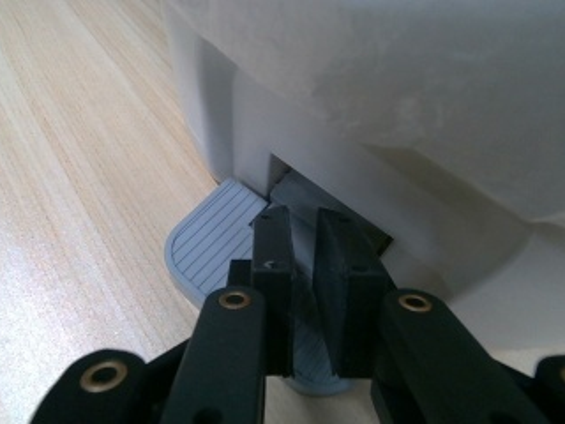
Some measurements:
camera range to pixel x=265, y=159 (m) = 0.108
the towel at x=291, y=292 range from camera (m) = not in the image
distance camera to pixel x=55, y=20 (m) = 0.173
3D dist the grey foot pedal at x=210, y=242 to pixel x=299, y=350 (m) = 0.041
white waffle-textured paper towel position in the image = can't see any white waffle-textured paper towel
